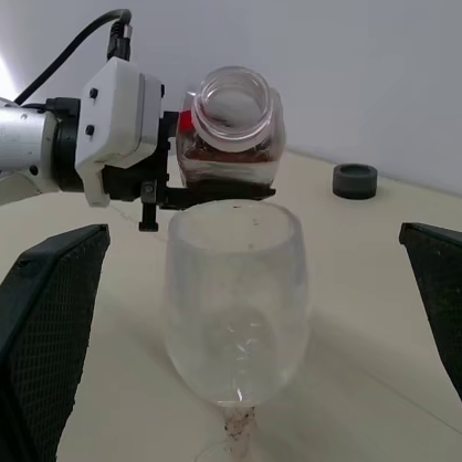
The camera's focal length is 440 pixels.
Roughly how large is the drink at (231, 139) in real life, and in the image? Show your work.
Actual size ≈ 6.7 cm
Edge pixels: (231, 66), (231, 184)
Size in the image = 184 − 66 = 118 px
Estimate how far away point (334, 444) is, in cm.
27.5
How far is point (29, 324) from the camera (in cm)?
6.4
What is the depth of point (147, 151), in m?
0.21
